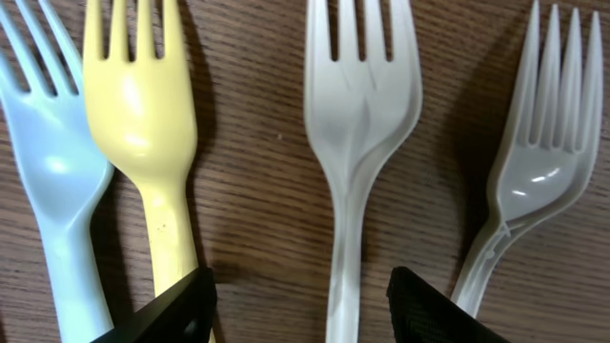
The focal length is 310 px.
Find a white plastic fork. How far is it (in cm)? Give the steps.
Position in the image: (545, 160)
Edge pixels: (497, 154), (588, 179)
Size in pixels = sqrt((588 - 497)^2 + (179 - 154)^2) = 94 px
True size: about 2.7 cm
Distance = focal length * true size / size in pixels = 310 * 2.7 / 94 = 8.9 cm
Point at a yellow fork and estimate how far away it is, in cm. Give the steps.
Position in the image: (138, 96)
Edge pixels: (102, 150), (196, 136)
Size in pixels = sqrt((196 - 102)^2 + (150 - 136)^2) = 95 px
True size: about 2.4 cm
Distance = focal length * true size / size in pixels = 310 * 2.4 / 95 = 7.8 cm
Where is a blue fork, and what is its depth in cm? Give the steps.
Position in the image: (64, 167)
Edge pixels: (20, 177), (103, 155)
Size in pixels = sqrt((103 - 20)^2 + (177 - 155)^2) = 86 px
True size: about 2.2 cm
Distance = focal length * true size / size in pixels = 310 * 2.2 / 86 = 7.9 cm
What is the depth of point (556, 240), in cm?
10.7
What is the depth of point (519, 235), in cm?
9.9
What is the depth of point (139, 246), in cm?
9.8
